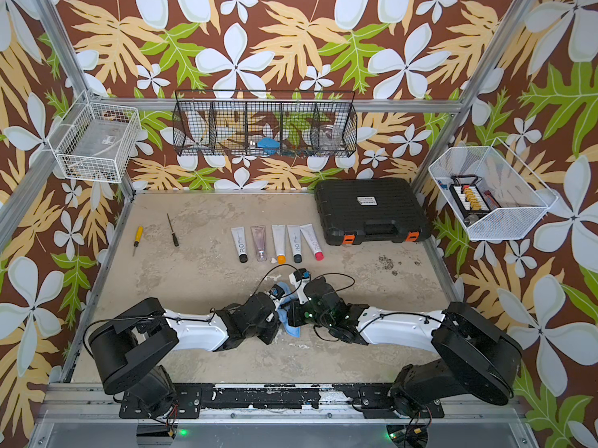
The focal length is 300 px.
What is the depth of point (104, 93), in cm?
94.3
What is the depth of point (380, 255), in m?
1.042
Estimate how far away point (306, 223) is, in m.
1.127
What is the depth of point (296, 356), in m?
0.834
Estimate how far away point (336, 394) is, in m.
0.772
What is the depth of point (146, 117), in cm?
100.7
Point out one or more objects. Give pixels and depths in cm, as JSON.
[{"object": "orange cap toothpaste tube", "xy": [278, 230], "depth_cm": 109.7}, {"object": "black cap toothpaste tube", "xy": [238, 232], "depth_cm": 109.1}, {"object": "dark cap toothpaste tube", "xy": [294, 233], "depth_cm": 108.0}, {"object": "pink cap toothpaste tube", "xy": [307, 229], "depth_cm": 110.9}, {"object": "clear pink tube", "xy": [259, 232], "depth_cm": 110.6}, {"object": "black box in basket", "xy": [463, 187], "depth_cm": 87.1}]
